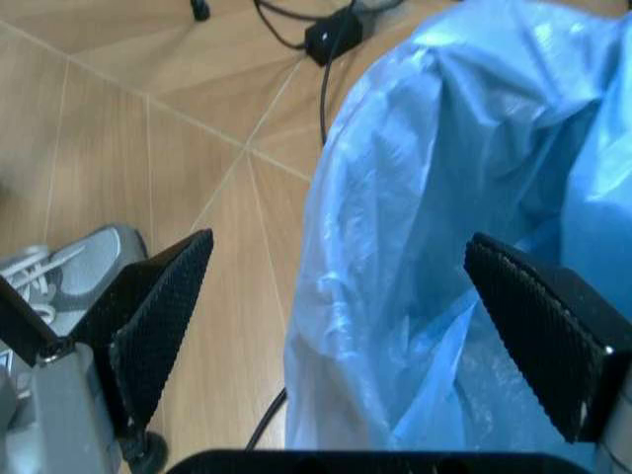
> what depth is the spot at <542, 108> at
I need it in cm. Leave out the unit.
17.0
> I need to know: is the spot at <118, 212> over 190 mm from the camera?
yes
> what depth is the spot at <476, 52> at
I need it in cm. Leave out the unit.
16.3
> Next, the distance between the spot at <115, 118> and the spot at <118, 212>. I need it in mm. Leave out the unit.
139
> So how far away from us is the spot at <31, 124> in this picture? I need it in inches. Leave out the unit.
18.6
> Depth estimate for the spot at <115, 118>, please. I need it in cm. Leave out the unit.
47.5
